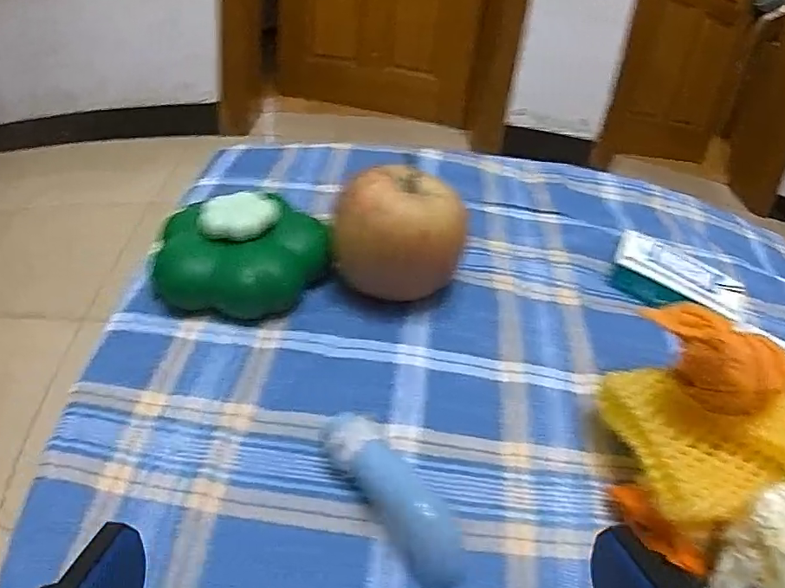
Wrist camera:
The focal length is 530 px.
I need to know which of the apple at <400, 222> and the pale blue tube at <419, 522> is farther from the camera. the apple
